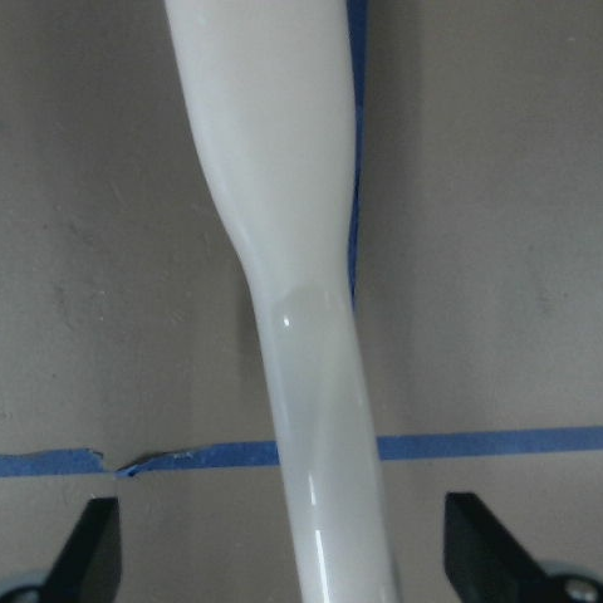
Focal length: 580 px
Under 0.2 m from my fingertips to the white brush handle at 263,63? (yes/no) Yes.
